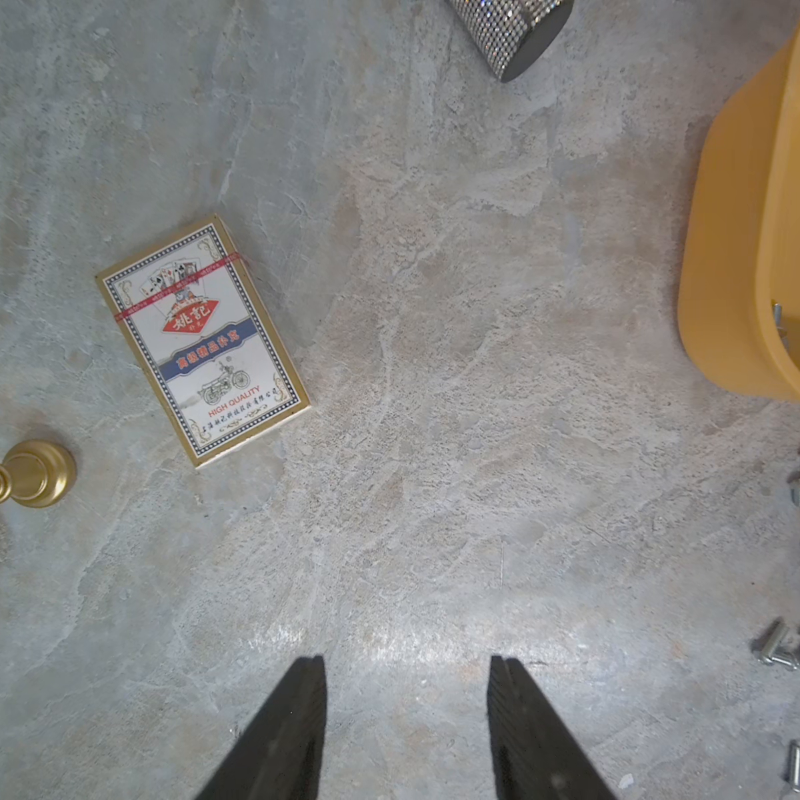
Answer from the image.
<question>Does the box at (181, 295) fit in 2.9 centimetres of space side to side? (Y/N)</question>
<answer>N</answer>
